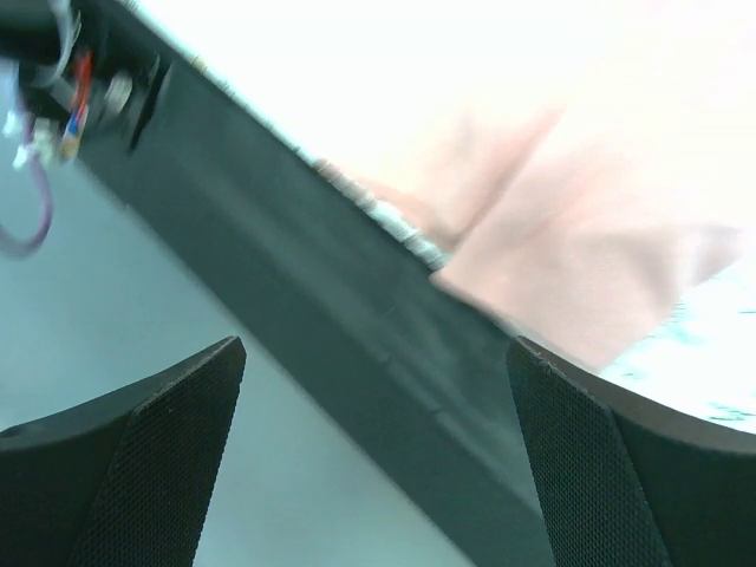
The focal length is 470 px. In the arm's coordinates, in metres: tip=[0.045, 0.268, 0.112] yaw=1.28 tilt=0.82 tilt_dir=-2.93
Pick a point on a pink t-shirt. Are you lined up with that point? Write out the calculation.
Pink t-shirt: at (591, 248)
Spot straight below the gripper: (458, 299)
Offset right in the image ≈ 0.056 m
Offset up in the image ≈ 0.026 m
Image right, in the arm's axes = (cos(yaw), sin(yaw)) = (cos(1.28), sin(1.28)) = (0.287, 0.958)
Image up, in the arm's axes = (-sin(yaw), cos(yaw)) = (-0.958, 0.287)
Move = offset right × image right + offset up × image up = 0.056 × (0.287, 0.958) + 0.026 × (-0.958, 0.287) = (-0.009, 0.061) m
Target = tip + move = (0.045, 0.268) + (-0.009, 0.061) = (0.036, 0.329) m
Distance to move = √((-0.009)² + 0.061²) = 0.062 m
Lined up (within 0.02 m)? 0.062 ≥ 0.02, so no
